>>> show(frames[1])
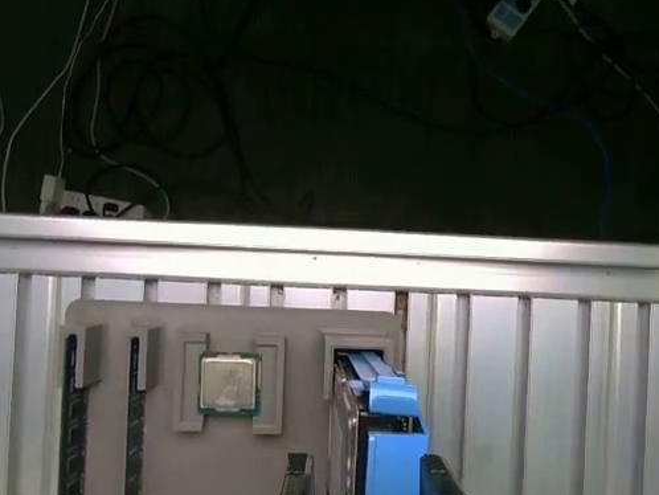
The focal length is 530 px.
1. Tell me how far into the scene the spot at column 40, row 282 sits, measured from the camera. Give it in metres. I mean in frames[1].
0.331
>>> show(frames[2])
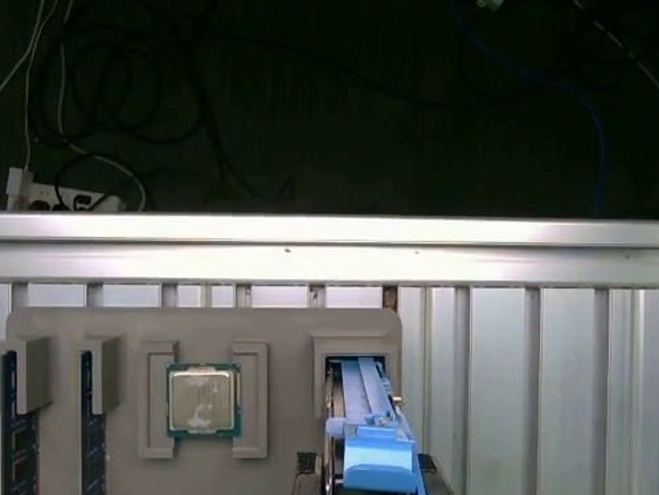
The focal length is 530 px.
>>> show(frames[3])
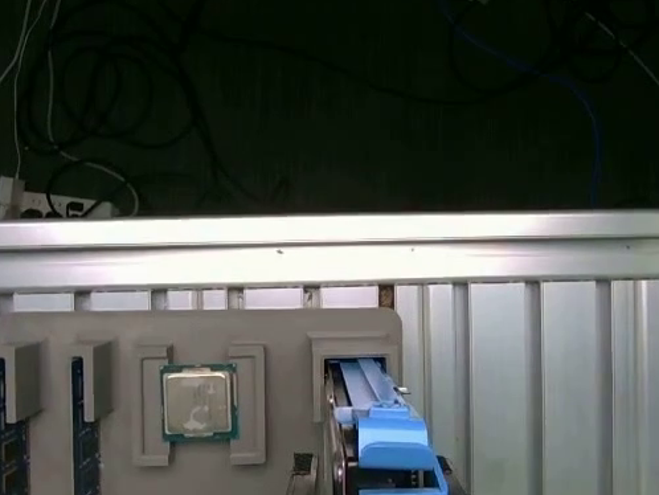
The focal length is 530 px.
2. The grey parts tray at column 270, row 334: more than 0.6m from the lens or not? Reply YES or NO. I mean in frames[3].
NO
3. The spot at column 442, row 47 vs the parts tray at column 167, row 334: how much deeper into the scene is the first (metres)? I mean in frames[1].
0.886
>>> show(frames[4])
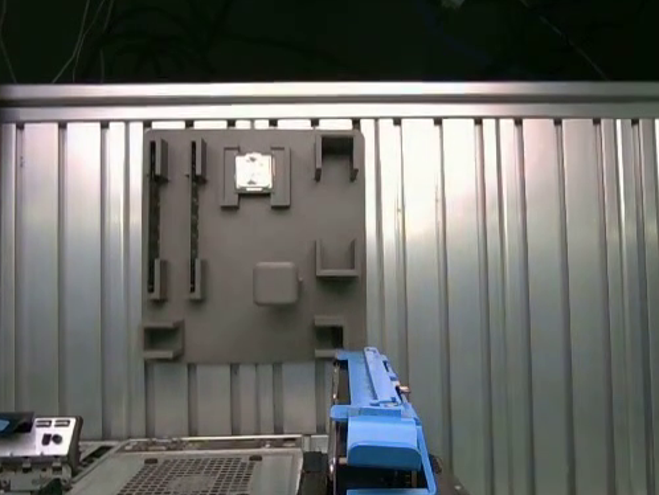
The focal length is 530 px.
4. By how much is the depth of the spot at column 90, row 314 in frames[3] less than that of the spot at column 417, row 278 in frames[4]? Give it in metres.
0.236
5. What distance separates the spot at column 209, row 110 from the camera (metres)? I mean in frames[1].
1.197
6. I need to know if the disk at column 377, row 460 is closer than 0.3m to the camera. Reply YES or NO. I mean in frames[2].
YES
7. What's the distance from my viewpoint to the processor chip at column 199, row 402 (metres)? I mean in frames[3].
0.252
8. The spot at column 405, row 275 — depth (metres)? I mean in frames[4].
0.502
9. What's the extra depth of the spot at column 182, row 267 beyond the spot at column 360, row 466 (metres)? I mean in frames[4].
0.367
